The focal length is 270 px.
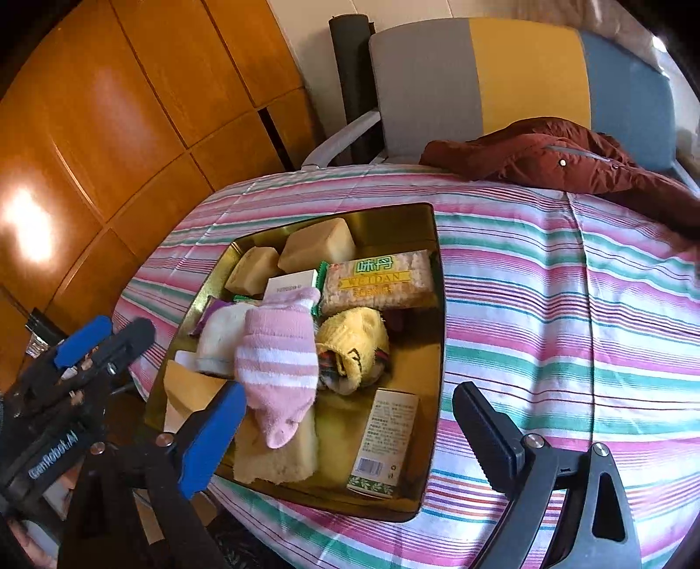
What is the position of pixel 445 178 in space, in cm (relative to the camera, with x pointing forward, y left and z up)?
(36.3, -14.8, 19.7)

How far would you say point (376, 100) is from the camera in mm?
833

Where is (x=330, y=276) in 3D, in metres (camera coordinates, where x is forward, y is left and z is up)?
(0.234, 0.016, 0.026)

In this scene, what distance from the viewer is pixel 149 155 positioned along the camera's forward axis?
1.933 feet

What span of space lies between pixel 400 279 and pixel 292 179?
0.452m

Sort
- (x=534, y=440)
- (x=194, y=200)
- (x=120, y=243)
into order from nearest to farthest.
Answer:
(x=534, y=440)
(x=120, y=243)
(x=194, y=200)

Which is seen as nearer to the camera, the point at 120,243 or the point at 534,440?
the point at 534,440

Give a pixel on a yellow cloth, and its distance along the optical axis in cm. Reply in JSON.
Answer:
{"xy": [355, 342], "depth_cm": 18.2}

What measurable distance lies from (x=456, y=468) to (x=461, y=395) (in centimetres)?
9.8

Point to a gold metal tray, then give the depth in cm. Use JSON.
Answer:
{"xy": [394, 219], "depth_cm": 28.0}

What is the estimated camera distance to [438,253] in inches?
8.02

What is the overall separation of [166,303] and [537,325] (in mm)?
543

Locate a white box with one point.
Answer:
[381,442]

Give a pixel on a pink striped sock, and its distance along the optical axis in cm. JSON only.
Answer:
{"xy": [280, 363], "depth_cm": 15.2}

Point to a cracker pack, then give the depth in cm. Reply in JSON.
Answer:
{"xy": [376, 280], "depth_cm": 21.3}

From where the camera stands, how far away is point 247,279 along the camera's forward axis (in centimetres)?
30.3

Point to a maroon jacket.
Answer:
(569, 162)

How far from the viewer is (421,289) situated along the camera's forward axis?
0.199 metres

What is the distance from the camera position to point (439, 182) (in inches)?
14.17

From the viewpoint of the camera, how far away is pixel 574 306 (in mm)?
188

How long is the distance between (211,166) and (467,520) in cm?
112.6

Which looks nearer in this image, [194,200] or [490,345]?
[490,345]

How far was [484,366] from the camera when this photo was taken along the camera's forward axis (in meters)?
0.191
